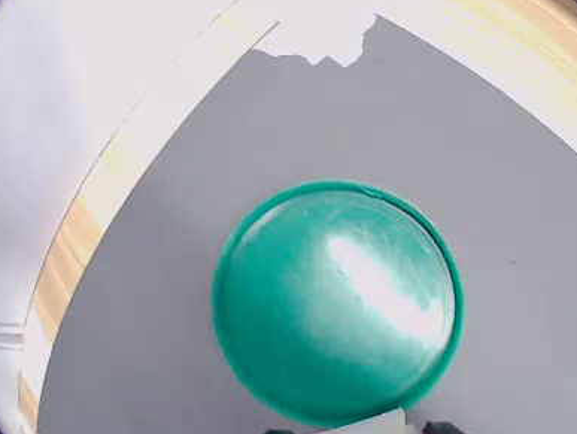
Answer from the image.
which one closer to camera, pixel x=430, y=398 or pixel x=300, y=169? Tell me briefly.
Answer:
Pixel x=430, y=398 is in front.
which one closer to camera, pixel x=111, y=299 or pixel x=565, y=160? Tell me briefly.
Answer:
Pixel x=565, y=160 is in front.
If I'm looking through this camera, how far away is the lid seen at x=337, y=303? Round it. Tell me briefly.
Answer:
14 cm from the camera.
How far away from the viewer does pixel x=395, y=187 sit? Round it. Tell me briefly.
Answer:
Somewhere near 15 cm.
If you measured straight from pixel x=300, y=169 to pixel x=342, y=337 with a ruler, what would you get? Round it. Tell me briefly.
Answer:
They're about 6 cm apart.
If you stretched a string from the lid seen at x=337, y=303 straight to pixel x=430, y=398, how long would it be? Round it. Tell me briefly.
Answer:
The distance is about 5 cm.
